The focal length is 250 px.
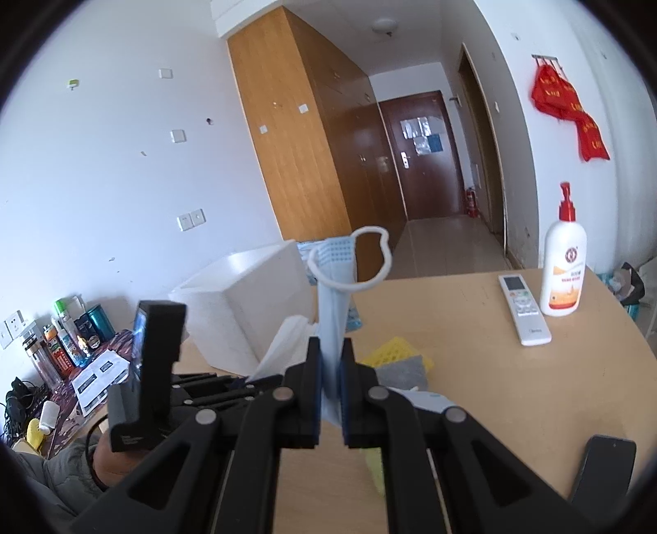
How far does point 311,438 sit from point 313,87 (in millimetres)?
1889

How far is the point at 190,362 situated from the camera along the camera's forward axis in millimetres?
446

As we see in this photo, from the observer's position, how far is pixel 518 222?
1.496 meters

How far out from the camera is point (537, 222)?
1108 mm

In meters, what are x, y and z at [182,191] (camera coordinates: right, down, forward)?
(-0.816, -0.491, 1.166)

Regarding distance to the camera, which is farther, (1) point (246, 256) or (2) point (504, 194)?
(2) point (504, 194)

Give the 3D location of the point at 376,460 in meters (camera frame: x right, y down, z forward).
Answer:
(0.041, 0.156, 0.175)

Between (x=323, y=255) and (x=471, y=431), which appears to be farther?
(x=323, y=255)

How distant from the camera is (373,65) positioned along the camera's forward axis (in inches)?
101.76

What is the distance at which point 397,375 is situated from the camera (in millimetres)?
248

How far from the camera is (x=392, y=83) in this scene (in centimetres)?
294.1

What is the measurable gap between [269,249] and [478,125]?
280.4cm

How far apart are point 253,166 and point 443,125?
2.998 meters

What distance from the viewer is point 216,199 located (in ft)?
4.547

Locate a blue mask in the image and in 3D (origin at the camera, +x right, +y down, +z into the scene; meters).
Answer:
(335, 304), at (0.002, 0.010, 0.105)

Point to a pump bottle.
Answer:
(563, 267)

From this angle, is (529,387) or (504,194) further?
(504,194)

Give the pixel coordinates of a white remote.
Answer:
[524,310]

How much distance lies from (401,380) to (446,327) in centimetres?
15.3

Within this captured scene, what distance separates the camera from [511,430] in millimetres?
166
